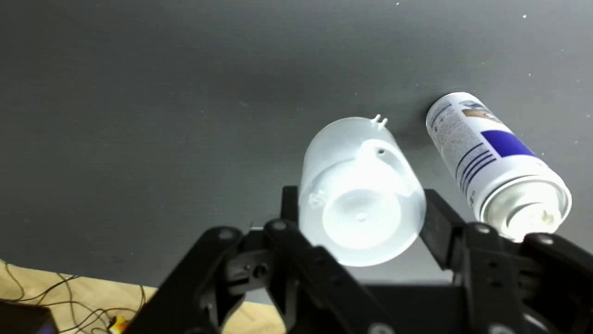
Locate the black table and estimate the distance from the camera (m). If it isn't there, say "n/a".
139,139, 0.440m
So how far away from us is point 431,140 in this picture?
Estimated at 0.406m.
Can the camera see the spray can right now? Reply YES or NO.
YES
